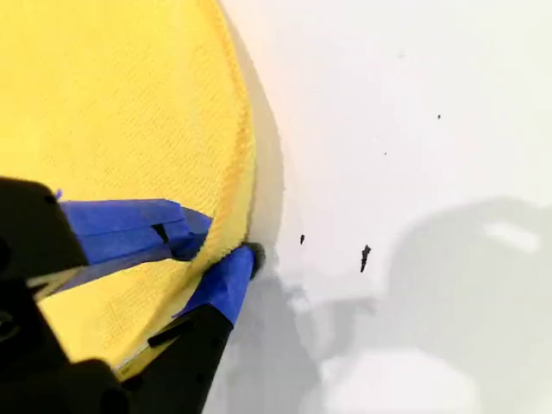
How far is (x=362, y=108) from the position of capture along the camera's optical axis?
14.7 cm

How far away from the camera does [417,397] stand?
0.136 meters

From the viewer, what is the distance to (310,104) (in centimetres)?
15.6

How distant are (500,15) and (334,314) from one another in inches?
4.67

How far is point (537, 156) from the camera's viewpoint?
12.2cm

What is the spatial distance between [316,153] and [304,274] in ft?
0.159

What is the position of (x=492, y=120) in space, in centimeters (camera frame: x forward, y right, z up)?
(12.8, 7.0, 2.8)

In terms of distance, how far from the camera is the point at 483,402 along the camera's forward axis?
0.415 ft

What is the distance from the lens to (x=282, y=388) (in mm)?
159

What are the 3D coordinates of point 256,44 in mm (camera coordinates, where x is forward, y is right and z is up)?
(166, -10, 69)

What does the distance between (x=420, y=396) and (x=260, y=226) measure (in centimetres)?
8.6

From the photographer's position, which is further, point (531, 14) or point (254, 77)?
point (254, 77)

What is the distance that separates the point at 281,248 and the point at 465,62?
9.5 cm

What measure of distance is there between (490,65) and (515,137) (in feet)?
0.084

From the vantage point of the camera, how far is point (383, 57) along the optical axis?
0.144 meters

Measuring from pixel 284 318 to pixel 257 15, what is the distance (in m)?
0.128

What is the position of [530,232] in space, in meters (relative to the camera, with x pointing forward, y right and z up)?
(0.123, 0.079, -0.008)

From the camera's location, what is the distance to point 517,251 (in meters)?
0.124

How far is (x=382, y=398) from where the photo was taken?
0.141 meters
